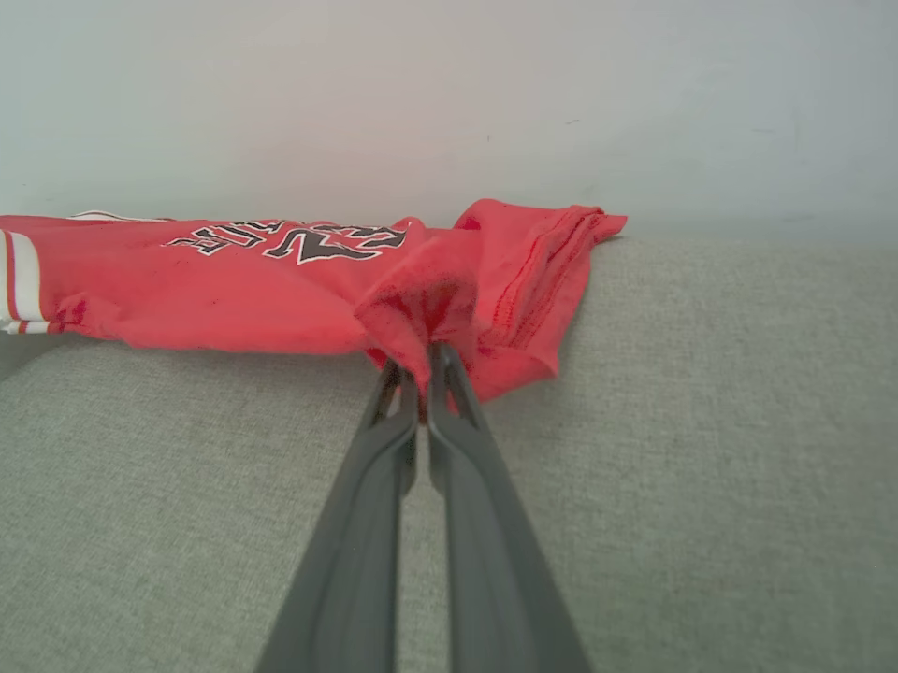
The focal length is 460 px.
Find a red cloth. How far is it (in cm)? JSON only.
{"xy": [272, 286], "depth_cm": 21.5}
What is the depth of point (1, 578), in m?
0.170
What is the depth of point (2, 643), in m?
0.155
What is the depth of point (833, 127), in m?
0.323
